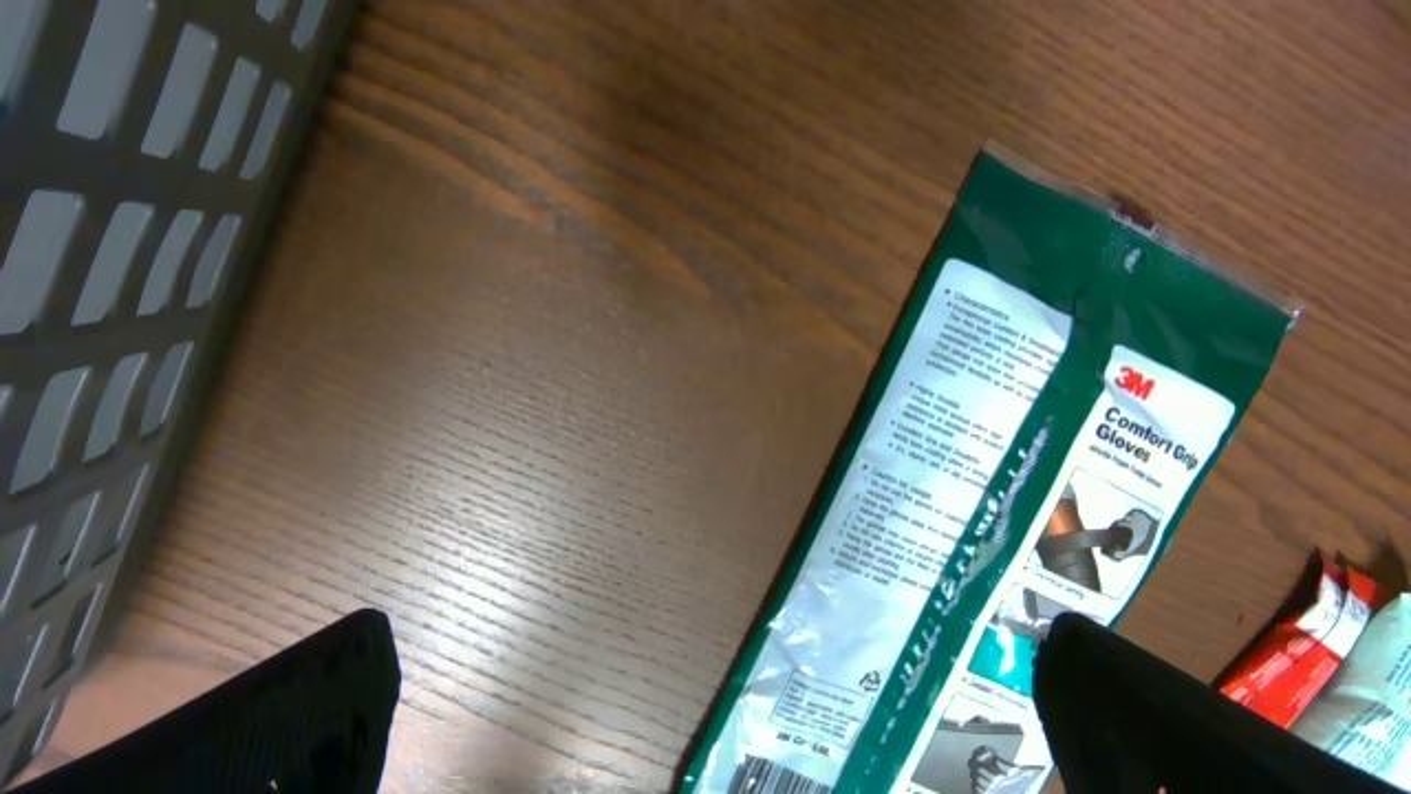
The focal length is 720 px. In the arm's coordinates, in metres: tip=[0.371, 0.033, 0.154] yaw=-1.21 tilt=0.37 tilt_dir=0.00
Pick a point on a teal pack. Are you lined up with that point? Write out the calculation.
Teal pack: pixel (1081, 351)
Spot straight below the gripper: (645, 444)
Error right in the image ≈ 0.154 m
Error up in the image ≈ 0.035 m
Image right, in the arm's axes = (cos(yaw), sin(yaw)) = (cos(-1.21), sin(-1.21)) = (0.353, -0.936)
Image up, in the arm's axes = (-sin(yaw), cos(yaw)) = (0.936, 0.353)
Move = error right × image right + error up × image up = 0.154 × (0.353, -0.936) + 0.035 × (0.936, 0.353) = (0.087, -0.132) m
Goal = tip + move = (0.371, 0.033) + (0.087, -0.132) = (0.458, -0.099) m
Distance to move = √(0.087² + (-0.132)²) = 0.158 m
Lined up (within 0.02 m)? 0.158 ≥ 0.02, so no
